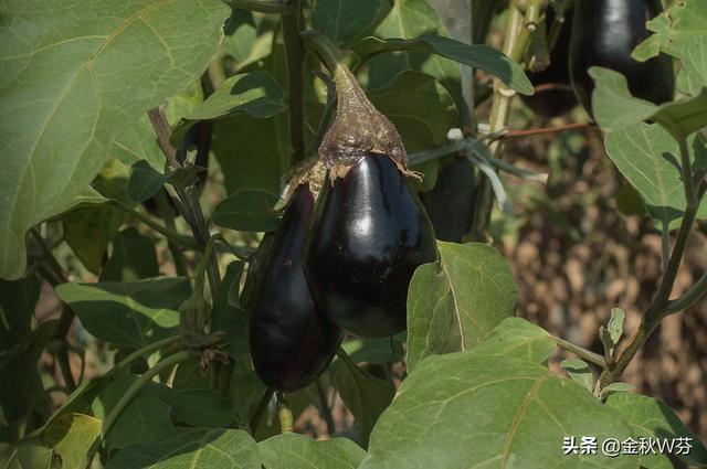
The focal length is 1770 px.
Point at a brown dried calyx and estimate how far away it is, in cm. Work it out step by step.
Position in the image: (358, 130)
Edge pixels: (335, 71), (405, 174)
Span in the image = √((405 − 335)² + (174 − 71)²) = 125 px
Actual span ≈ 8.9 cm
Distance from the camera = focal length × actual span ÷ span in the image = 1770 × 8.9 ÷ 125 = 126.0 cm
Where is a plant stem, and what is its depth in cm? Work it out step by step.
Position in the image: (138, 386)
Edge pixels: (101, 430), (188, 351)
Span in the image = √((188 − 101)² + (430 − 351)²) = 118 px
Actual span ≈ 9.2 cm
Distance from the camera = focal length × actual span ÷ span in the image = 1770 × 9.2 ÷ 118 = 138.0 cm
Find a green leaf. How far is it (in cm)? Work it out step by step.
Position in the image: (453, 53)
Edge pixels: (362, 40), (528, 80)
Span in the image = √((528 − 362)² + (80 − 40)²) = 171 px
Actual span ≈ 12.5 cm
Distance from the camera = focal length × actual span ÷ span in the image = 1770 × 12.5 ÷ 171 = 129.4 cm
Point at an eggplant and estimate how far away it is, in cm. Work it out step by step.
Position in the image: (286, 305)
Edge pixels: (288, 391), (293, 192)
Span in the image = √((293 − 288)² + (391 − 192)²) = 199 px
Actual span ≈ 14.5 cm
Distance from the camera = focal length × actual span ÷ span in the image = 1770 × 14.5 ÷ 199 = 129.0 cm
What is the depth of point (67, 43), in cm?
117.0
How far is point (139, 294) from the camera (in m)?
1.556
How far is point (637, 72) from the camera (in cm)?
159.1
